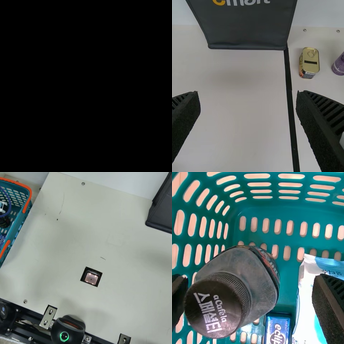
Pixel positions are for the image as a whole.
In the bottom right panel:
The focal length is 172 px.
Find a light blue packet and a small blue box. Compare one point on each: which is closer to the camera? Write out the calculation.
Light blue packet: at (307, 312), depth ≈ 21.7 cm
Small blue box: at (277, 338), depth ≈ 24.6 cm
Depths: 21.7 < 24.6
Closer: light blue packet
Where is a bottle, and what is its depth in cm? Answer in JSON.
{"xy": [253, 279], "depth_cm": 12.4}
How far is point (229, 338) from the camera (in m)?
0.28
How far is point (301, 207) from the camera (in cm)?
24.5
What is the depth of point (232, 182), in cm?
17.8
